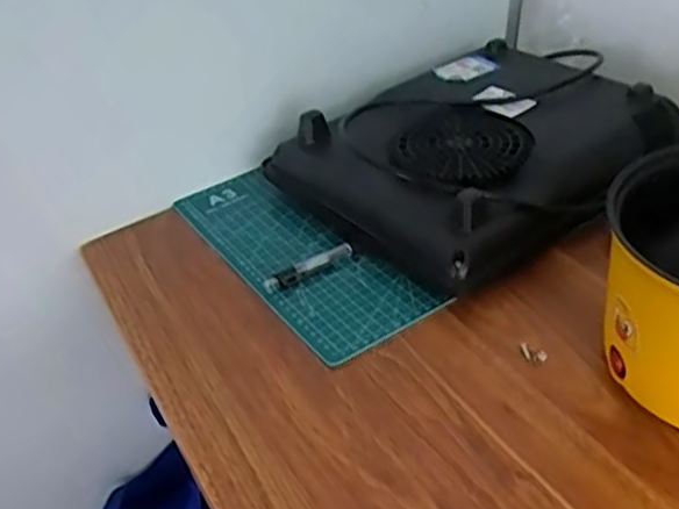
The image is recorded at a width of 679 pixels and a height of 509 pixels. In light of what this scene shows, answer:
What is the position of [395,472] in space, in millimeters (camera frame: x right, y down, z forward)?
(35, 137, 457)

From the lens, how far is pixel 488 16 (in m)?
0.873

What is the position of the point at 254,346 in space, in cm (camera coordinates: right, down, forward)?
(-6.6, 7.2, 56.7)

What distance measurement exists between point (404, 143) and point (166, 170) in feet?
0.741

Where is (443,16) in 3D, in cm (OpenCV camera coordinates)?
(11.9, -27.1, 83.5)

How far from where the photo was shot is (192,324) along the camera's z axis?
0.592 metres

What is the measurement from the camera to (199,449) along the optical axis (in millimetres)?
492

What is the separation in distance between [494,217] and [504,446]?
0.186 meters

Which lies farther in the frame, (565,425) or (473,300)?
(473,300)

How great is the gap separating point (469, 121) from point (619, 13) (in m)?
0.292

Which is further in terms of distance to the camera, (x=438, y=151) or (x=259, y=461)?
(x=438, y=151)

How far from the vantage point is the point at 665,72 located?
0.787 metres

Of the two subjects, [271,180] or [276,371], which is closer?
[276,371]

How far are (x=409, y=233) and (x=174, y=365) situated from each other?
0.717 ft

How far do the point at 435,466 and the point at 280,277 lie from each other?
0.219m

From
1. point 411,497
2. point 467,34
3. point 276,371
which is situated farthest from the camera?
point 467,34

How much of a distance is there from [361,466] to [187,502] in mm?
563

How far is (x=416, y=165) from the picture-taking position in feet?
2.102

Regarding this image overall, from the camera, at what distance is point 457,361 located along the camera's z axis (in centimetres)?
52.5

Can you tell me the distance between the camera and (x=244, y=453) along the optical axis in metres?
0.485

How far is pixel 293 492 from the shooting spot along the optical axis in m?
0.452

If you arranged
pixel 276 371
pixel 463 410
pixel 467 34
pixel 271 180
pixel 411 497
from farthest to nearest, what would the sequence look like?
pixel 467 34, pixel 271 180, pixel 276 371, pixel 463 410, pixel 411 497

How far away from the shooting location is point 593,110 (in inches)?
26.87
